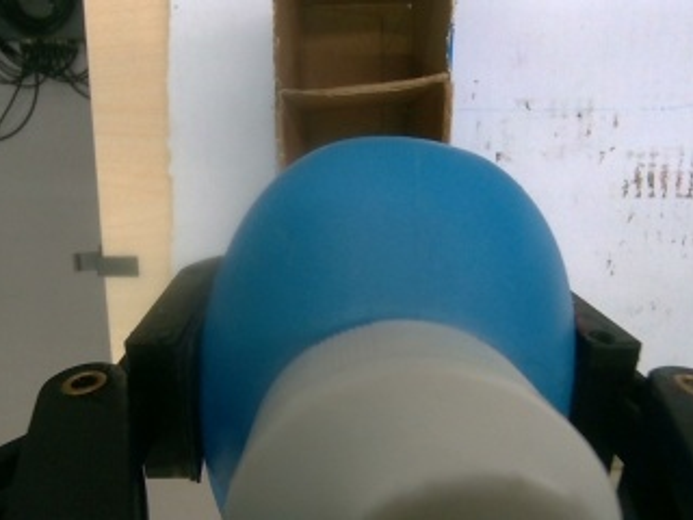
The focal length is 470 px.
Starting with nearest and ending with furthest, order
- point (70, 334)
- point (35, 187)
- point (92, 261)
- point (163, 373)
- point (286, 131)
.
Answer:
point (163, 373) → point (286, 131) → point (92, 261) → point (35, 187) → point (70, 334)

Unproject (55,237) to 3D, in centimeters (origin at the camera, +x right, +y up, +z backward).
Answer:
(-74.4, 5.8, -114.3)

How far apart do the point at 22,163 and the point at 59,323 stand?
421mm

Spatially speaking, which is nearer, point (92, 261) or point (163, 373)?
point (163, 373)

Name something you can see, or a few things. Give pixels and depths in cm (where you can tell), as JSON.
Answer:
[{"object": "bottle", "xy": [388, 293], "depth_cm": 7.1}, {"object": "paler matt plastic cap", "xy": [416, 432]}]

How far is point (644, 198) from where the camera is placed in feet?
1.45

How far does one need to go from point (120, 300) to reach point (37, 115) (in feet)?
2.86

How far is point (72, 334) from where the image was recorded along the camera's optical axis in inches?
47.16

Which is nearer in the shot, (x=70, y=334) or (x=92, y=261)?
(x=92, y=261)

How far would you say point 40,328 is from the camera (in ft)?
3.92

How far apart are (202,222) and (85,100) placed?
2.774ft

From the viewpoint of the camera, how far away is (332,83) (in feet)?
1.39

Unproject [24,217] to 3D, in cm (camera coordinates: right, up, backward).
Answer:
(-81.9, 10.7, -113.4)

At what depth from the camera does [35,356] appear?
1.21m

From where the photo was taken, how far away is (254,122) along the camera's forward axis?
1.431ft

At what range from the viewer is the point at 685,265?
0.45 meters

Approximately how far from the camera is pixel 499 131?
432mm

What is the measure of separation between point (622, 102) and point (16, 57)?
1242 millimetres
